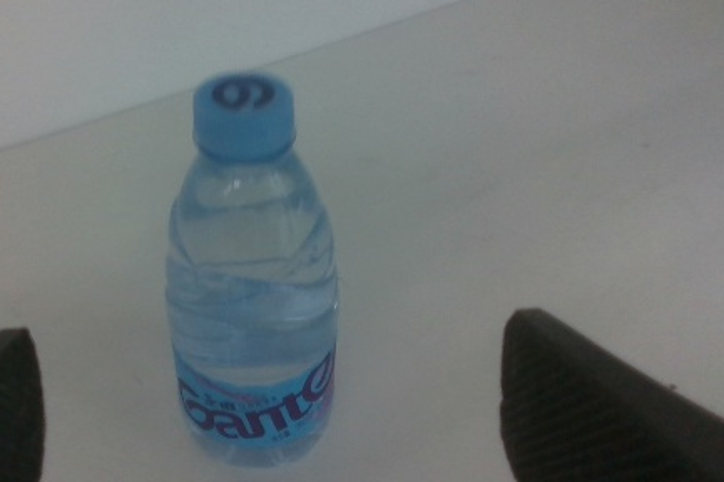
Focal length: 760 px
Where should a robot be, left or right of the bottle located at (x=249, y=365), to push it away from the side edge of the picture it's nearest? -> left
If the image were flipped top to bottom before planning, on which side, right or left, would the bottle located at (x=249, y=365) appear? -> left
